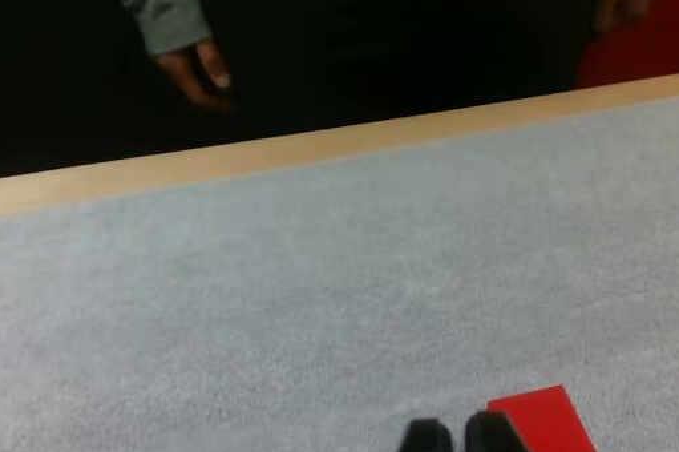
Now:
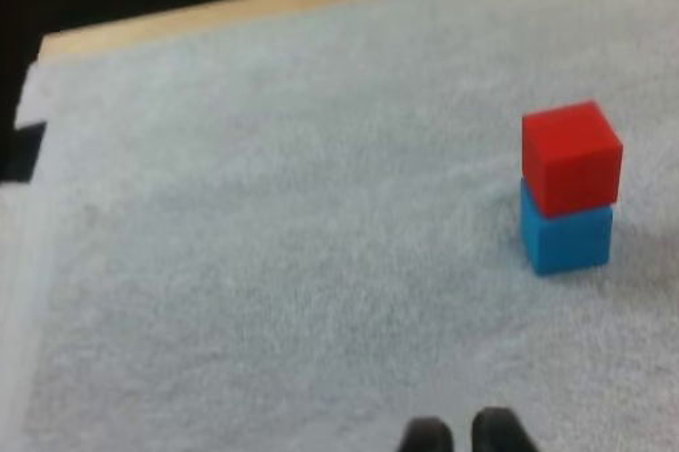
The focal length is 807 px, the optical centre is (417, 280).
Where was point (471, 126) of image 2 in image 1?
[417, 347]
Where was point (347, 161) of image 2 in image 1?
[284, 386]
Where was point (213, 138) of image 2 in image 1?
[134, 345]
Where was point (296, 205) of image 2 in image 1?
[228, 446]
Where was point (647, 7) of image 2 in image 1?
[591, 203]
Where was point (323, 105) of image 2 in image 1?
[257, 307]
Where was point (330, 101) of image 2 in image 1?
[265, 302]
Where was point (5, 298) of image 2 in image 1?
out of view
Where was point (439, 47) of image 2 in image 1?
[381, 238]
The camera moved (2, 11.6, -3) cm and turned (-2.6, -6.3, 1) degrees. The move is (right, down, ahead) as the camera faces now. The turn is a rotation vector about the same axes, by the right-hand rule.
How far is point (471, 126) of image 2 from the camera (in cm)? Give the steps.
In image 1: (417, 347)
Lens distortion: small
Corrected for the turn = (417, 347) rotated by (2.6, 6.3, -1) degrees = (507, 310)
Disparity in y = 310 - 126 = 184 px
Pixels from centre = 310 - 280 = 30 px
Depth = (focal length · move down - pixels from centre · move ahead) / disparity = (807 · 11.6 - 30 · (-3)) / 184 = (9361.2 - (-90)) / 184 = 9451.2 / 184 = 51.4 cm
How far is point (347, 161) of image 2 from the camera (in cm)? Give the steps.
In image 1: (284, 386)
Lens distortion: small
Corrected for the turn = (284, 386) rotated by (2.6, 6.3, -1) degrees = (376, 349)
Disparity in y = 349 - 161 = 188 px
Pixels from centre = 349 - 280 = 69 px
Depth = (focal length · move down - pixels from centre · move ahead) / disparity = (807 · 11.6 - 69 · (-3)) / 188 = (9361.2 - (-207)) / 188 = 9568.2 / 188 = 50.9 cm
